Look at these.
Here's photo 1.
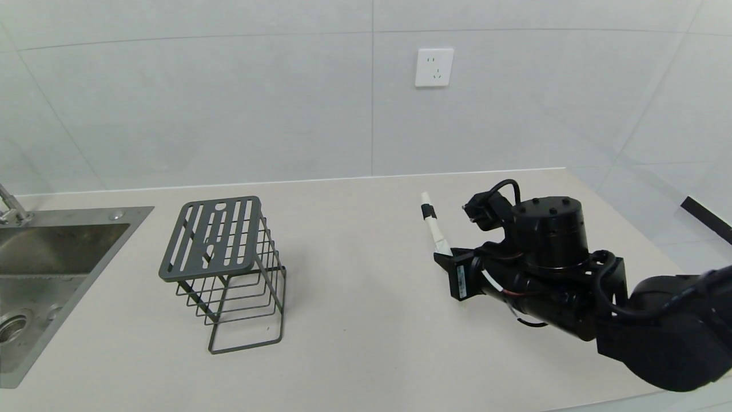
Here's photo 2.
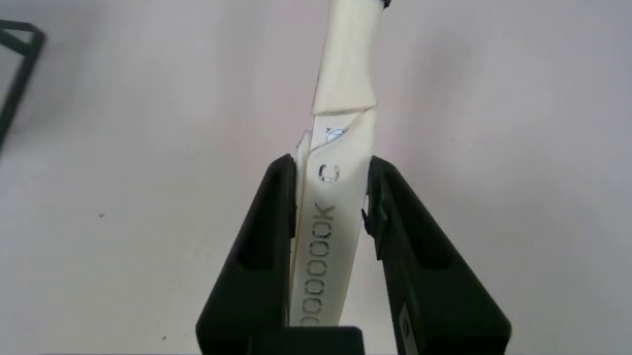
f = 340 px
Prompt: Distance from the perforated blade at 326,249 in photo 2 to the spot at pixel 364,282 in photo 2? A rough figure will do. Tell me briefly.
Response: About 0.11 metres apart.

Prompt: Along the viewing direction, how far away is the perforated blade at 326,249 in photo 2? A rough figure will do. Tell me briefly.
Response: 0.12 metres, roughly.

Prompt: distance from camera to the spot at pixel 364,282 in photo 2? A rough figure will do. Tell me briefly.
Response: Depth: 0.22 metres.

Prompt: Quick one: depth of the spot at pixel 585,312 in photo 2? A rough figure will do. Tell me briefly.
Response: Roughly 0.21 metres.

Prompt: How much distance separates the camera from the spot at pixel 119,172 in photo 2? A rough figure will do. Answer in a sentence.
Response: It's about 0.24 metres away.

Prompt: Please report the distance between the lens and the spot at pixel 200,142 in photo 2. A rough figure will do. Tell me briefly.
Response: Estimated at 0.24 metres.

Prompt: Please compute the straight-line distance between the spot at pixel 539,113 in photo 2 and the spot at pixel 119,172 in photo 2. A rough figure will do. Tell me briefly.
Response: Roughly 0.30 metres in a straight line.

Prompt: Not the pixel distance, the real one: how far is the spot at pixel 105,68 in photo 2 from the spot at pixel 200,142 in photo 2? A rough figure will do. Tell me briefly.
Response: ~0.10 metres

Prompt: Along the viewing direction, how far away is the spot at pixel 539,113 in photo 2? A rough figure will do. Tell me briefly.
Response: Approximately 0.23 metres.

